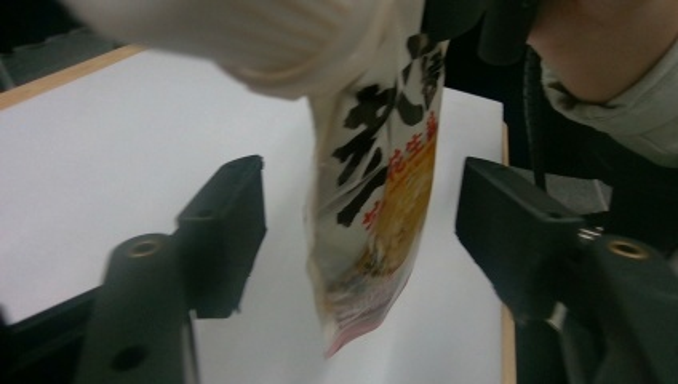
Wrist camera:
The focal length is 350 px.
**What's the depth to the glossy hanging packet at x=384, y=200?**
0.108 m

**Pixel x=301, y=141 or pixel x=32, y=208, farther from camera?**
Pixel x=301, y=141

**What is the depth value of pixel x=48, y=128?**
0.343 m

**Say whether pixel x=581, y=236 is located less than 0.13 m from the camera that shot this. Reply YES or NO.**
YES

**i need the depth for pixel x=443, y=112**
0.450 m

